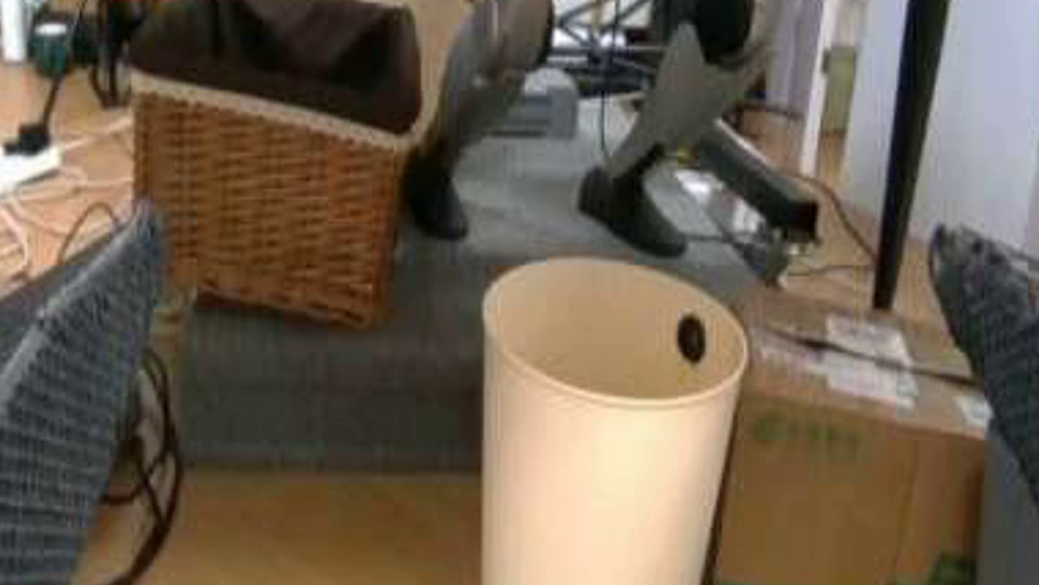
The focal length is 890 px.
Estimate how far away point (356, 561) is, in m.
0.908
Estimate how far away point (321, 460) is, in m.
1.024
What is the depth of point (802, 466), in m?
0.793
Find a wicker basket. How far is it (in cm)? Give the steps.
Location: (274, 195)
Opposite edges: (136, 175), (395, 234)
Size in the image = sqrt((395 - 136)**2 + (234 - 175)**2) = 266 px
Actual size ~ 29.1 cm
Distance = focal length * actual size / size in the image = 890 * 29.1 / 266 = 97.4 cm
